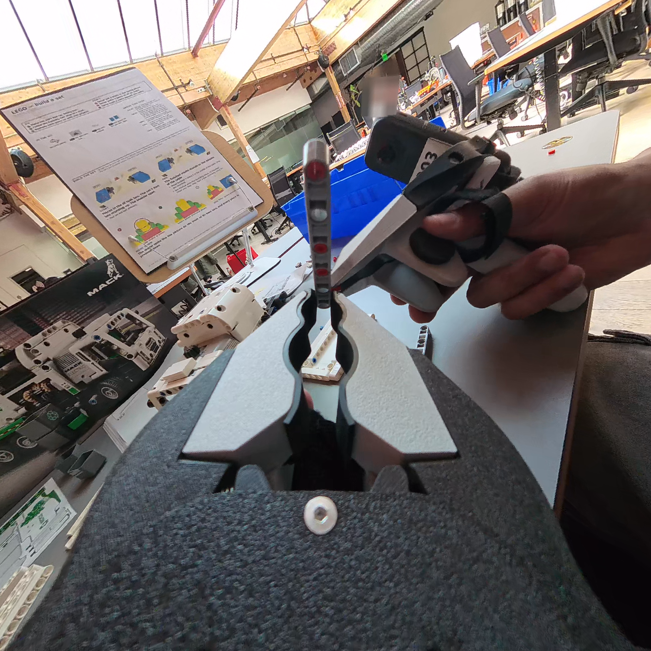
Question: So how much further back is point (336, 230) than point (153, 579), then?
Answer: ~52.0 centimeters

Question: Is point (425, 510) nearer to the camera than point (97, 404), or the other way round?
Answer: point (425, 510)

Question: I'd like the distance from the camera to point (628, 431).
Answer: ~25.3 centimeters

